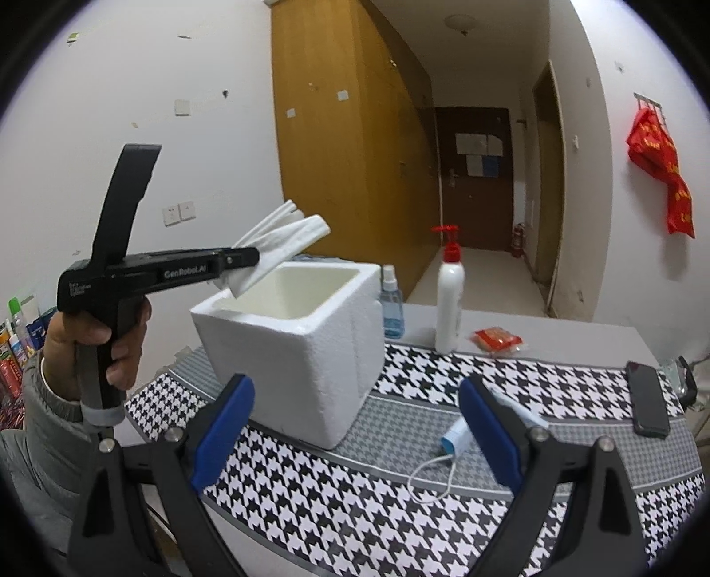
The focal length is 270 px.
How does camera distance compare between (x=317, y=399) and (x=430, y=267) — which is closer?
(x=317, y=399)

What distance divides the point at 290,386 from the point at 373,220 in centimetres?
139.0

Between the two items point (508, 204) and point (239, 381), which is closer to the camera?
point (239, 381)

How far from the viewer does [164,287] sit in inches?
5.45

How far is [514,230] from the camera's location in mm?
3095

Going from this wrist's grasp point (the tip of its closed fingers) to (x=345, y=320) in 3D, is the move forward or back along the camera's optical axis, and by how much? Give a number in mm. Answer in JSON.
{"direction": "forward", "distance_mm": 132}

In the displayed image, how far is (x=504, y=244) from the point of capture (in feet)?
11.018

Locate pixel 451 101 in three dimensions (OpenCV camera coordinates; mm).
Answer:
(1313, -2737, 2791)

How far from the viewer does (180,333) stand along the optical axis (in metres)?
1.082

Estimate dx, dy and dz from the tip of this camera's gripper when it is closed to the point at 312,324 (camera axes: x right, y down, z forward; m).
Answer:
(-0.036, -0.018, 0.089)

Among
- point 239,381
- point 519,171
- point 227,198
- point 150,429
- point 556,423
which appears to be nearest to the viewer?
point 239,381

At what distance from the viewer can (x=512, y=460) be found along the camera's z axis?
6.1 centimetres

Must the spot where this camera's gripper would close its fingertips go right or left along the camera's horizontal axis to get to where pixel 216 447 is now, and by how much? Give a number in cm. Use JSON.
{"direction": "left", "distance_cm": 4.8}

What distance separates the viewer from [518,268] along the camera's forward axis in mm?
2791

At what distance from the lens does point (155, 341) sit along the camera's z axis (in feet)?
3.147

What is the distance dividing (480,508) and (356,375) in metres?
0.203

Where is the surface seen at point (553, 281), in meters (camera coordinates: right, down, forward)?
(1.541, -0.159, 1.706)

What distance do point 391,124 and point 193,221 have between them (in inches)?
55.76

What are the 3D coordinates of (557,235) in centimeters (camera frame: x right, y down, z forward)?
(197.2, -65.6, 206.7)

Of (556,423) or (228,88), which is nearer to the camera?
(556,423)

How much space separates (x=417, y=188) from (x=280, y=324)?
2.477 m

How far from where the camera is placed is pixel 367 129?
1.277 m

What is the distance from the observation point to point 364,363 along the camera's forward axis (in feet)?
1.061

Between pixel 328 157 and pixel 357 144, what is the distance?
0.196 meters

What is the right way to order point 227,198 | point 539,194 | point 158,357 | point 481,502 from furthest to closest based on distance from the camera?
point 539,194, point 227,198, point 158,357, point 481,502

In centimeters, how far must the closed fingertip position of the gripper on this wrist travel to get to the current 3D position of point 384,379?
27.0

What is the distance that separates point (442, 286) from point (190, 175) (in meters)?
1.228
